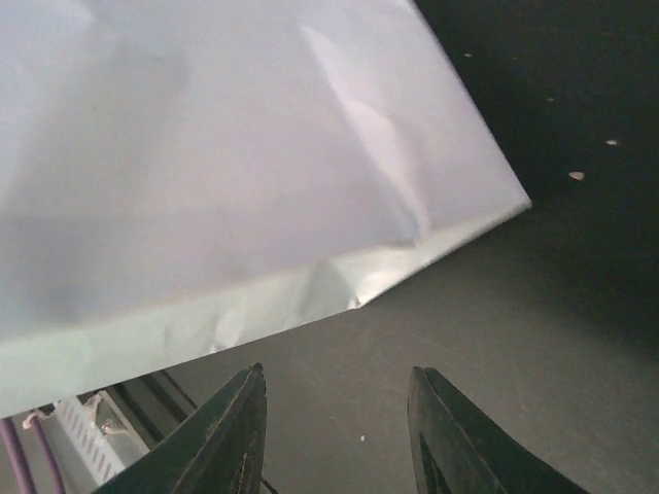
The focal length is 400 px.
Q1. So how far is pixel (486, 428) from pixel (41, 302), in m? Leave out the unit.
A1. 0.090

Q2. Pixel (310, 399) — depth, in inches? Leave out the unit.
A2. 9.1

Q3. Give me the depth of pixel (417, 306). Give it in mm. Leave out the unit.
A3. 202

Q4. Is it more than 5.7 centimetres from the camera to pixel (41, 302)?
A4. Yep.

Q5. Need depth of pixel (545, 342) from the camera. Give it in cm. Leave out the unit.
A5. 16.9

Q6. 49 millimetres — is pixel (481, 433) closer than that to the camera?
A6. Nope.

